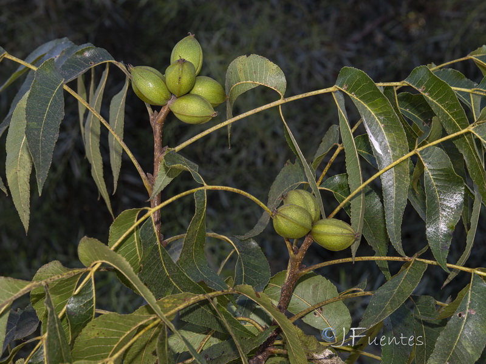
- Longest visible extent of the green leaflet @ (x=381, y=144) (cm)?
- Estimated 14.6cm.
